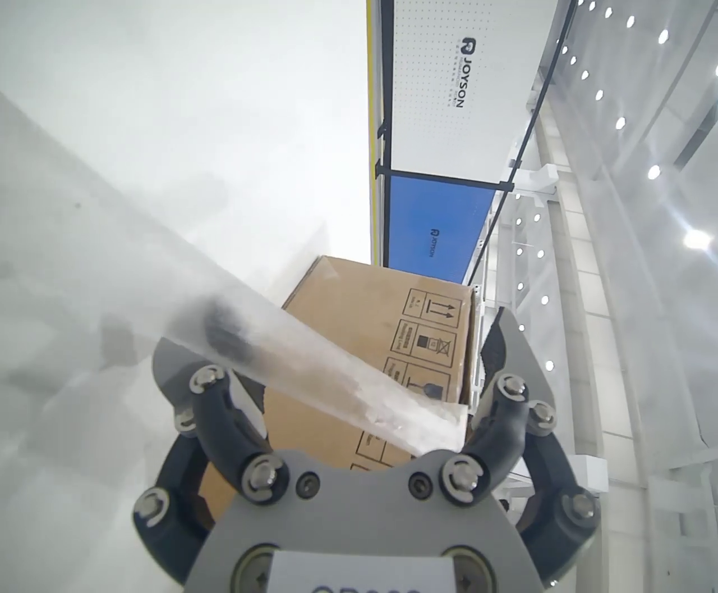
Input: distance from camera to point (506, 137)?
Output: ~189 cm
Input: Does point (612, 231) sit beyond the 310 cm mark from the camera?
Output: yes
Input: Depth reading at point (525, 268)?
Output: ~876 cm
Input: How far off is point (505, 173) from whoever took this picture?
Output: ~209 cm
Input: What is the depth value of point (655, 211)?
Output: ~598 cm
